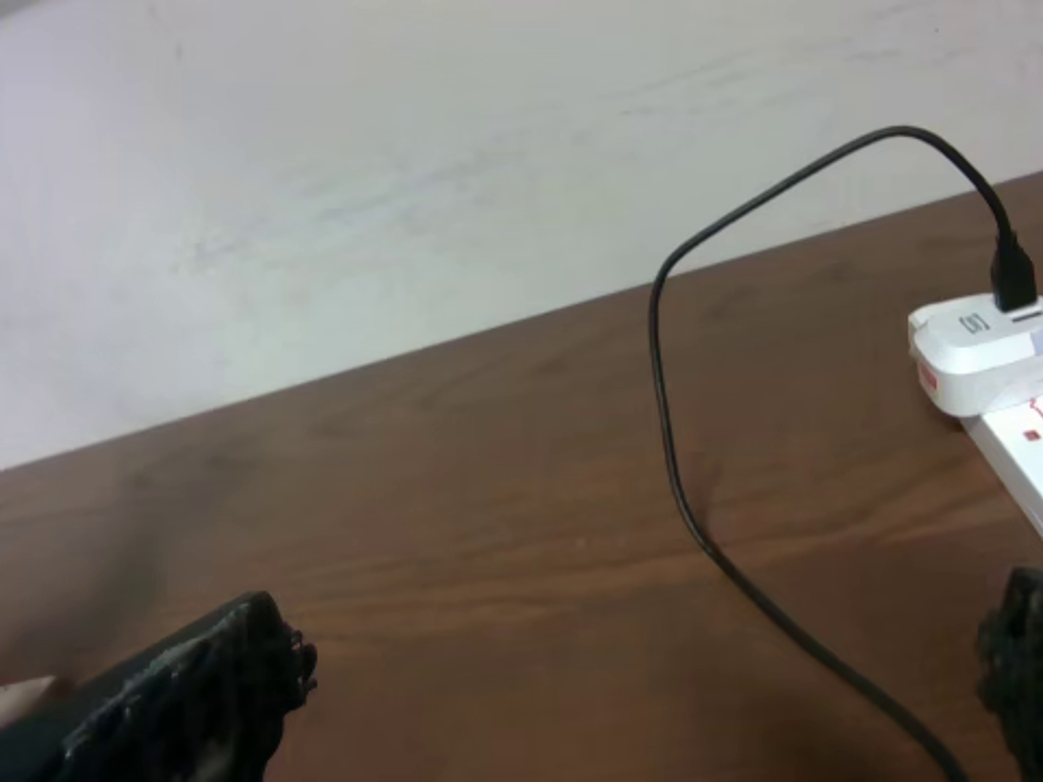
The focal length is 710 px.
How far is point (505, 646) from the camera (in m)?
0.322
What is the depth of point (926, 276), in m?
0.471
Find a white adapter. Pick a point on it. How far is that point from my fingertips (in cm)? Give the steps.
Where the fingertips would meet: at (622, 645), depth ≈ 9.5 cm
White adapter: at (994, 357), depth ≈ 30.1 cm
Forward = object depth − fingertip depth = 30.1 − 9.5 = 20.6 cm
Right of the fingertips ≈ 15.9 cm
Down from the fingertips ≈ -4.7 cm
Straight-line distance = √(forward² + right² + down²) = √(20.6² + 15.9² + (-4.7)²) = 26.4 cm
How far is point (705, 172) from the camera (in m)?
0.552
